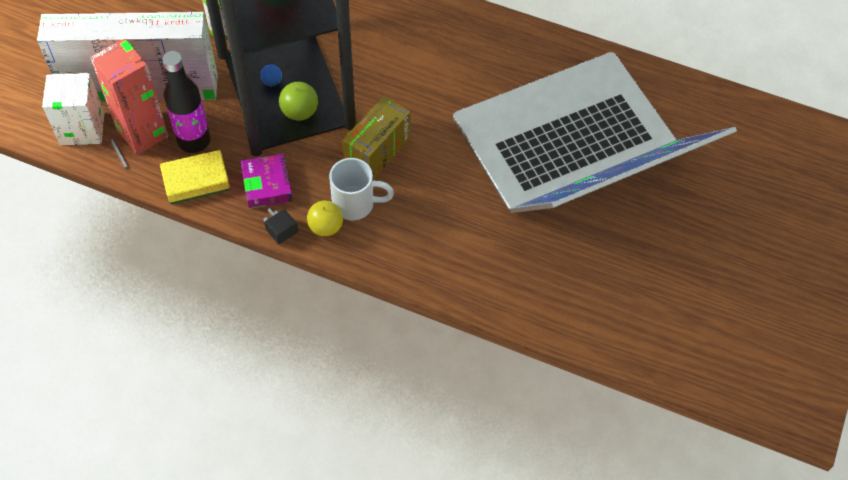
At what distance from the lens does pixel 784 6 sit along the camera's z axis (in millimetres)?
3104

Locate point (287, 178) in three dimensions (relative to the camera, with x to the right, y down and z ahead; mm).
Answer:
(-238, -107, 2031)

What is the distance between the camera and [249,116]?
198.2 centimetres

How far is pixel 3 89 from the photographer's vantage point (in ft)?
7.06

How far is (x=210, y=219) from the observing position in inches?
79.50

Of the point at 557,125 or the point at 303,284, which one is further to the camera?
the point at 303,284

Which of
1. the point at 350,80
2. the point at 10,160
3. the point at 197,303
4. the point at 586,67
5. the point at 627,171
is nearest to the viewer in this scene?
the point at 627,171

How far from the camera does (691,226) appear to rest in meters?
2.03

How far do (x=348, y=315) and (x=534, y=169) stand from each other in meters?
0.73

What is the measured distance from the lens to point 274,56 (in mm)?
2194

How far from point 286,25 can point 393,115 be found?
0.854ft

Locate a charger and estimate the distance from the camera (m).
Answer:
(280,225), 1.978 m

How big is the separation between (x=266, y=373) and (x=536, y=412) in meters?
0.59

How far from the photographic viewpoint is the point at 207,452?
8.061 ft

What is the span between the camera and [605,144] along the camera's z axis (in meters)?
2.10

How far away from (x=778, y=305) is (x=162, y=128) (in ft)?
3.65

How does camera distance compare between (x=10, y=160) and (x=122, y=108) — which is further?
(x=10, y=160)

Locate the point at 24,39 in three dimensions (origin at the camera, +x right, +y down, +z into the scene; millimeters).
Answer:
(-760, -381, 2212)
